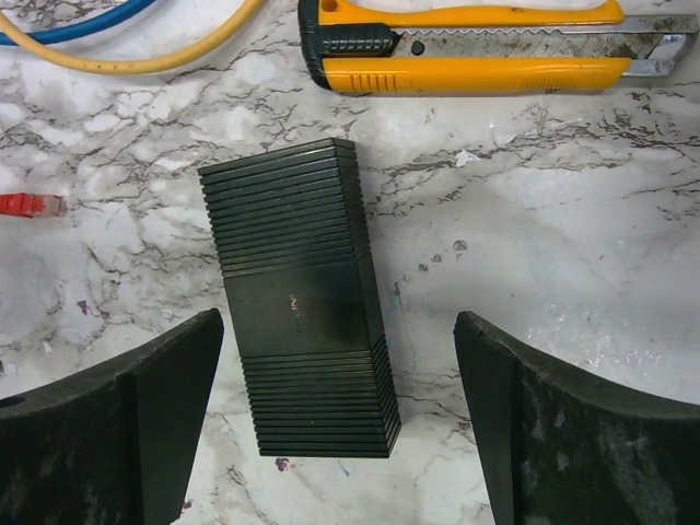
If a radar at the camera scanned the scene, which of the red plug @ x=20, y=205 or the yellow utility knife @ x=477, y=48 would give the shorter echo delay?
the yellow utility knife
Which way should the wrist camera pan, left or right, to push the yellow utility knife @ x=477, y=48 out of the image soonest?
left
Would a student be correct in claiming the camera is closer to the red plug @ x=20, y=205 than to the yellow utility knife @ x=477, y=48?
no
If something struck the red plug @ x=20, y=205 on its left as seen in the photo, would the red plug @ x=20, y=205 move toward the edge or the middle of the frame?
the middle
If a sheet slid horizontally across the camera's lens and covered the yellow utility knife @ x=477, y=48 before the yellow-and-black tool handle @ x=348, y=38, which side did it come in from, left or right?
right
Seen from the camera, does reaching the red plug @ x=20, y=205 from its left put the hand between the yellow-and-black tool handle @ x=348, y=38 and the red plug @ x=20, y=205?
no
